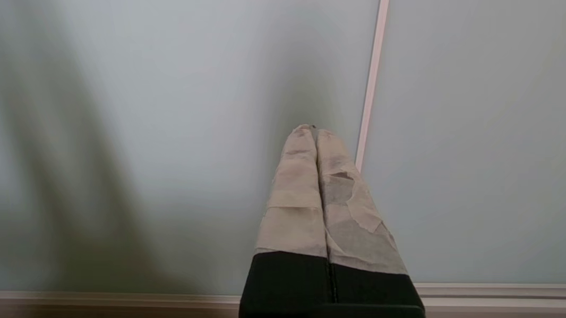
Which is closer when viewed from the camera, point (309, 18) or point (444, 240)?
point (309, 18)

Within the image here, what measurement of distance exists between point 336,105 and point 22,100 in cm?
54.5

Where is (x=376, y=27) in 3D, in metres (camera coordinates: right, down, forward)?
(0.147, -0.207, 0.538)

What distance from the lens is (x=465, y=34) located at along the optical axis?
21.59 inches

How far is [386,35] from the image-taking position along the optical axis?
54.7 cm

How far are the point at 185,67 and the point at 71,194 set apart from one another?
1.217 feet

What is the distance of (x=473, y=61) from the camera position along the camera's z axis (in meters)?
0.574

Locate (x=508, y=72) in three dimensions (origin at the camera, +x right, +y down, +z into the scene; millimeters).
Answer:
(390, -148, 588)

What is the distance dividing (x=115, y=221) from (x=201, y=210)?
0.190 meters

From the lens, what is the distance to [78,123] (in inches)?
24.05

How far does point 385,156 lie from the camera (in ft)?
2.219

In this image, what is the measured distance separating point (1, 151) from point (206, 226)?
1.348 feet

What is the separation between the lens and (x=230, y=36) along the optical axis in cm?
54.0

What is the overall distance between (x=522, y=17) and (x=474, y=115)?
17.4 cm

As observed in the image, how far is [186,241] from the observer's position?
2.559ft

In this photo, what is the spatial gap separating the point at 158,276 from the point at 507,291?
0.921m

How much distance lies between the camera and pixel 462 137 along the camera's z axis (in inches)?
25.85

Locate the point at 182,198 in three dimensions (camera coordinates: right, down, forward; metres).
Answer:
(-0.209, 0.082, 0.711)

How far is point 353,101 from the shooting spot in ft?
1.995

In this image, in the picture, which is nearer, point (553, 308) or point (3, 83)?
point (3, 83)

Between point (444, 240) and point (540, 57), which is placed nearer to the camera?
point (540, 57)
